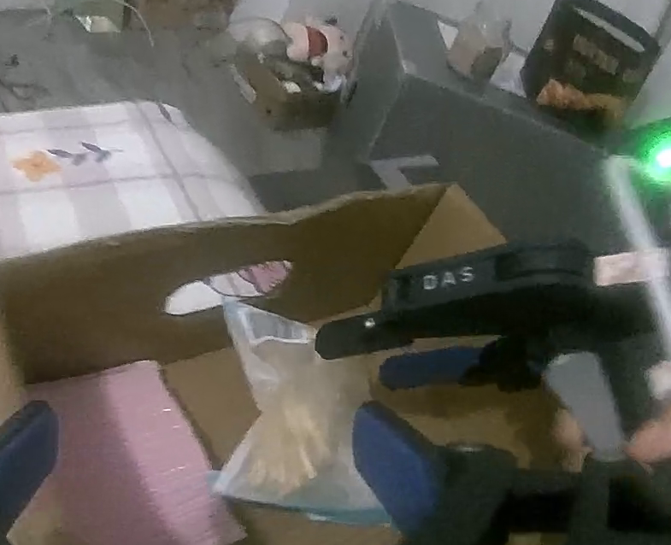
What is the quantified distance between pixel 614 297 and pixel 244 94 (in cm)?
138.6

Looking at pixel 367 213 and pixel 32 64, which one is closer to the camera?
pixel 367 213

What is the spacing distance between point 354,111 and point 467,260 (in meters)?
1.036

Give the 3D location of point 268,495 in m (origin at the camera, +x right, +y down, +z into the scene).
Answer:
(-0.030, 0.111, 0.302)

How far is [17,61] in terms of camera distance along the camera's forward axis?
1.296m

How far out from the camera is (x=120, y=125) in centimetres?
50.7

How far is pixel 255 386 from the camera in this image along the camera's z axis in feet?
1.094

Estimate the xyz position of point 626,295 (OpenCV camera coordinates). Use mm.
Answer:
(108, 8, 218)

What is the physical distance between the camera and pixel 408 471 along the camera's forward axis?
114mm

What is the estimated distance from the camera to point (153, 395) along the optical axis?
314mm

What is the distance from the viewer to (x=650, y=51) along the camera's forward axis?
3.201 feet

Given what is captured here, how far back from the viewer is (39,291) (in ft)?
0.833

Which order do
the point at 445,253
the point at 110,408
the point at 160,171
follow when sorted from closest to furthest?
the point at 110,408, the point at 445,253, the point at 160,171

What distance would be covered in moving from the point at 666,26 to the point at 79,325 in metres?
1.285

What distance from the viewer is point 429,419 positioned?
38.5 centimetres

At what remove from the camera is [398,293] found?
258 millimetres

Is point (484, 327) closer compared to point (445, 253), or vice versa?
point (484, 327)

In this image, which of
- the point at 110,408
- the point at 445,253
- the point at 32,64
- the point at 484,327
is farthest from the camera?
the point at 32,64

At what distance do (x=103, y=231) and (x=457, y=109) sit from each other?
0.745 metres

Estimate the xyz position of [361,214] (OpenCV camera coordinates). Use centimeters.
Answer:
(1.5, -3.3, 36.9)

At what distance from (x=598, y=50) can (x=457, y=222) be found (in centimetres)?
76.8

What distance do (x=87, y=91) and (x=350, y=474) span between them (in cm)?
123.7

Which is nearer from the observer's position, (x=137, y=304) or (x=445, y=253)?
(x=137, y=304)
